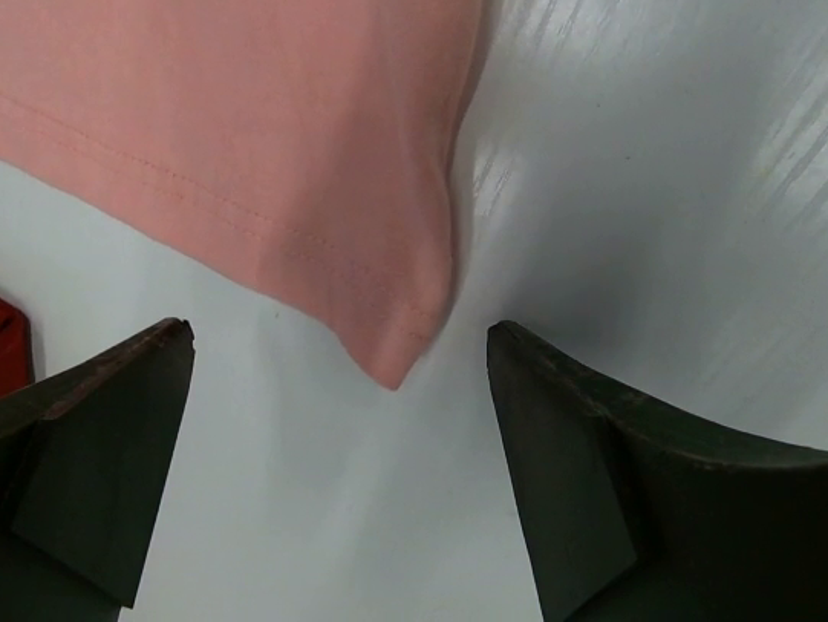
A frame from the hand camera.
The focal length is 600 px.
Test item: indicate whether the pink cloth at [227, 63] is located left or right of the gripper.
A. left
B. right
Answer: A. left
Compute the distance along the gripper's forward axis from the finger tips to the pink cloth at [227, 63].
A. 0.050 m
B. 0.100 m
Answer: A. 0.050 m
